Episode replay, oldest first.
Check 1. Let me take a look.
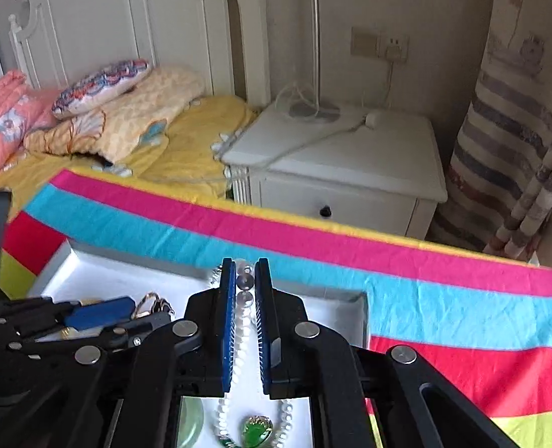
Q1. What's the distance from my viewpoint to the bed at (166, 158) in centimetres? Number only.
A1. 76.0

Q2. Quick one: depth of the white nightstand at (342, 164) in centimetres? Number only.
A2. 67.4

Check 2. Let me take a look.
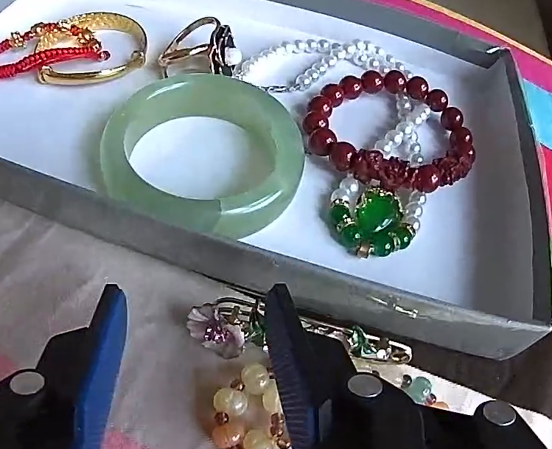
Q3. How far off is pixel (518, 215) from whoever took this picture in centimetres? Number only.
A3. 17.4

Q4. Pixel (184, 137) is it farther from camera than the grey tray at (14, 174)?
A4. yes

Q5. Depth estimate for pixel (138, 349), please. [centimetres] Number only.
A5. 13.9

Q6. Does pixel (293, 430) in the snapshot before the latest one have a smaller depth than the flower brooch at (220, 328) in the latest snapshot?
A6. no

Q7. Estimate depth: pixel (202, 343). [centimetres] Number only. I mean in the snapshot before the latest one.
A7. 7.7

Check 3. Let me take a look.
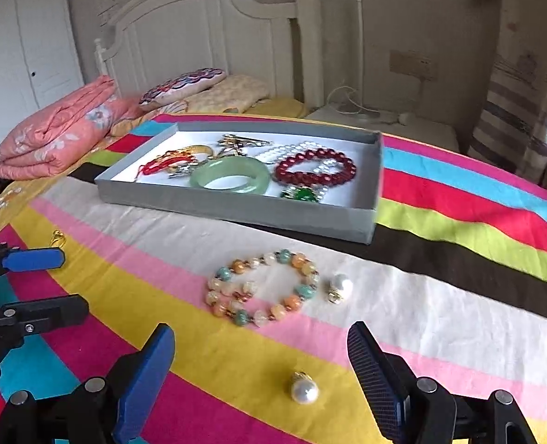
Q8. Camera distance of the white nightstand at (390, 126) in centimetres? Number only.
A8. 83.7

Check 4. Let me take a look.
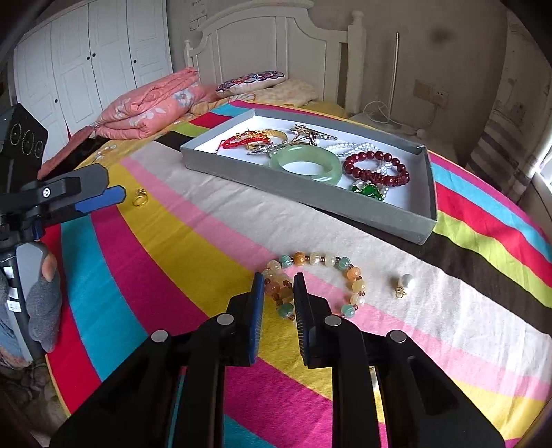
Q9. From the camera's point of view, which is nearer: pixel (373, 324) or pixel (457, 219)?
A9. pixel (373, 324)

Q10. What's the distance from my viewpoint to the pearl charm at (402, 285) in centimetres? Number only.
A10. 12.9

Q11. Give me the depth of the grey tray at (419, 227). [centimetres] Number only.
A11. 14.7

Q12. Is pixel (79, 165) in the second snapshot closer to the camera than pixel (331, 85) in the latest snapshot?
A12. yes

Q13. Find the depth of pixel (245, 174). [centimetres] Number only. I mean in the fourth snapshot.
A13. 21.0

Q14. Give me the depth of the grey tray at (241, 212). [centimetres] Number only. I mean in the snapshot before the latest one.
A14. 23.1

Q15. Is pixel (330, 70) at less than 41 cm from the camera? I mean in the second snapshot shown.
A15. yes

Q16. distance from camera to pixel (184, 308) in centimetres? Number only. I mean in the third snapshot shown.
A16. 17.6

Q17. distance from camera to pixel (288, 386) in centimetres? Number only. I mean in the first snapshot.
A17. 6.8

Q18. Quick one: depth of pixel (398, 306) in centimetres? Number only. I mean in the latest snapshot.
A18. 12.6

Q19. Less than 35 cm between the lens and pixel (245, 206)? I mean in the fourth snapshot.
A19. yes

